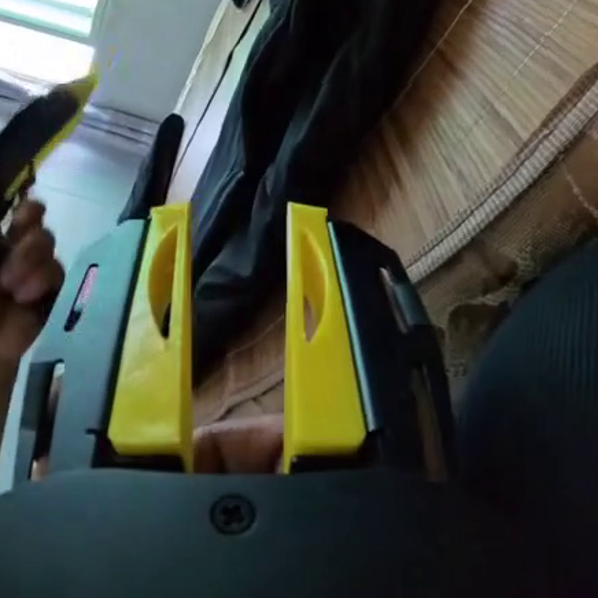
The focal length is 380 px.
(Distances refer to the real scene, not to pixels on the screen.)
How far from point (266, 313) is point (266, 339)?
0.084 ft

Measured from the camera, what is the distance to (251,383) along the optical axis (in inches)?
14.72

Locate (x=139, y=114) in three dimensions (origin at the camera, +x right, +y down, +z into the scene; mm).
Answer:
(-1343, -1549, 2818)

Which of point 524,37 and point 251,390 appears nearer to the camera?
point 524,37

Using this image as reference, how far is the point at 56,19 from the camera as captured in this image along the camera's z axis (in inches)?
82.12

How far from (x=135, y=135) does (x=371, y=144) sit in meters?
3.249

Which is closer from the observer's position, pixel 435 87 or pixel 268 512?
pixel 268 512

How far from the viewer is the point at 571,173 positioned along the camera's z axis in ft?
0.496

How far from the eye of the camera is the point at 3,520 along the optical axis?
0.143 ft

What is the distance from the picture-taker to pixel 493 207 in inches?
7.41

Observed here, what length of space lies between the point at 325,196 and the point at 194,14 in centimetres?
271.3

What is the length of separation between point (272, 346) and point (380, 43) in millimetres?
268

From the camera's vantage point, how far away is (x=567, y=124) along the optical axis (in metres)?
0.145

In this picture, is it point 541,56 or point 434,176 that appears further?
point 434,176

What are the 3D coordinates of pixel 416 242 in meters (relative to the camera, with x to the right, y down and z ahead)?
(0.073, -0.033, 0.233)

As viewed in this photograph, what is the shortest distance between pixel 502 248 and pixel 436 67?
13.3 cm

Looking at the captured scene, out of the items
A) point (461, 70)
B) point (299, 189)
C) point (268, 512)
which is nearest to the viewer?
point (268, 512)

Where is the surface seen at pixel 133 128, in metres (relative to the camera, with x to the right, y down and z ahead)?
(-1.395, -1.434, 2.847)

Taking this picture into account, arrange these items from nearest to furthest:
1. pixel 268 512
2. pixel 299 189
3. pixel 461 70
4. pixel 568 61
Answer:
pixel 268 512, pixel 568 61, pixel 461 70, pixel 299 189

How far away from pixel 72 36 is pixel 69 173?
3.784ft

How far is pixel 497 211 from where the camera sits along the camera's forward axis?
18.6cm

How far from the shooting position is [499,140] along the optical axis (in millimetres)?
182

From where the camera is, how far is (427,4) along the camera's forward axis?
22.4 centimetres
